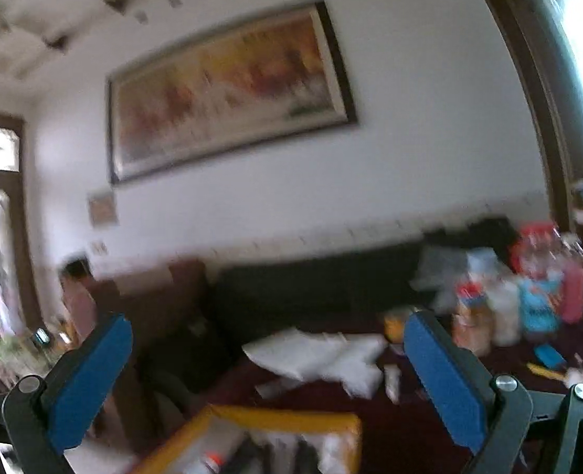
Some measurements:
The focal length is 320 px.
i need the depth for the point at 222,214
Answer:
Roughly 2.070 metres.
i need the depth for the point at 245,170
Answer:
Roughly 2.024 metres.
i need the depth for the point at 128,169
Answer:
Roughly 2.227 metres.
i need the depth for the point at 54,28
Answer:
Roughly 1.797 metres.
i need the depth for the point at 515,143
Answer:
Roughly 1.618 metres.
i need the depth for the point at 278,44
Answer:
Roughly 1.943 metres.
